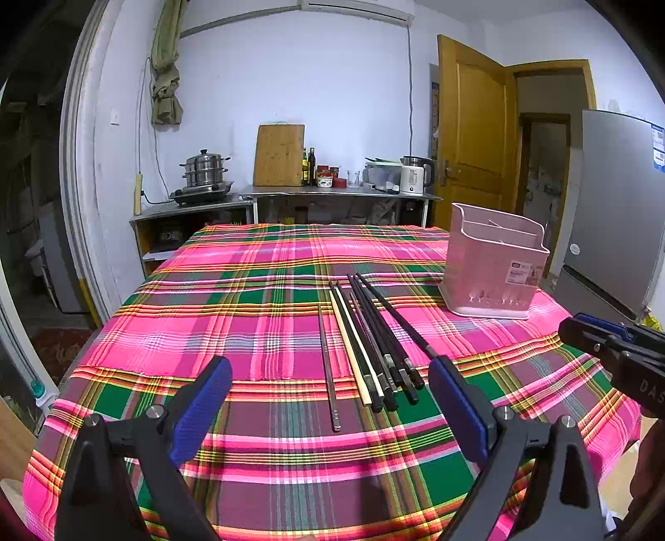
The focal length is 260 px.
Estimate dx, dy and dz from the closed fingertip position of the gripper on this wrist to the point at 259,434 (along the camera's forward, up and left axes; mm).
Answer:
(38, -79, 52)

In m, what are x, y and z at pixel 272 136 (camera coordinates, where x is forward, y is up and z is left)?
(1.453, 0.982, 0.370)

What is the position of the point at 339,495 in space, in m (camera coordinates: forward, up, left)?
(0.127, -0.138, -0.007)

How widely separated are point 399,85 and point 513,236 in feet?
5.98

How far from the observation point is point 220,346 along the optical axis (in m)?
0.26

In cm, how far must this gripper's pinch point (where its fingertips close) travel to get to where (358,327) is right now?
16.6

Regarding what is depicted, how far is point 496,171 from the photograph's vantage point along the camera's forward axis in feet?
4.88

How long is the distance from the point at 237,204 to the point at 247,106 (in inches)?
31.84

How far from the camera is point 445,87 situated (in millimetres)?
1158

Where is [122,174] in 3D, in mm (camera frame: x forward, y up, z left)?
(909, 579, 1071)

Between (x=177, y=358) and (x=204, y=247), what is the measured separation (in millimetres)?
365

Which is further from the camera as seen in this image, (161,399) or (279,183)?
(279,183)

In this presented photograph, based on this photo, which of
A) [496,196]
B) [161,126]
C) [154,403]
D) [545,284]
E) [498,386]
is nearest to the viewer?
[154,403]

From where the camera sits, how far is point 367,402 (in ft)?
0.65

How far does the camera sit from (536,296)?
0.35 meters

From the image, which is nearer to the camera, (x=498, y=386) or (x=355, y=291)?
(x=498, y=386)

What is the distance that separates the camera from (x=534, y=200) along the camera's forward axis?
103.63 inches

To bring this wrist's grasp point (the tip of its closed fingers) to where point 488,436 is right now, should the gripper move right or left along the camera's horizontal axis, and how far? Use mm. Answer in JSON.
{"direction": "right", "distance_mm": 48}

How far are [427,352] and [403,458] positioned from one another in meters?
0.12

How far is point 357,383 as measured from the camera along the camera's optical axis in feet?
0.72

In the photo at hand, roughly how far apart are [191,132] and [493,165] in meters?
2.17

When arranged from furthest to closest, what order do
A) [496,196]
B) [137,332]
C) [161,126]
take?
[496,196] > [161,126] > [137,332]

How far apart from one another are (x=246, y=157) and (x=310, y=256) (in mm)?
1418

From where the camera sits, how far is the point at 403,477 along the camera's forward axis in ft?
0.45

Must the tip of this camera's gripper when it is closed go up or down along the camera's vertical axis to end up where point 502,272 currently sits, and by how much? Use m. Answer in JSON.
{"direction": "up", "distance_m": 0.053}

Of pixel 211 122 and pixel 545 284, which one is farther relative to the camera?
pixel 545 284

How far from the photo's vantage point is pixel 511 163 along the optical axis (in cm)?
147.8
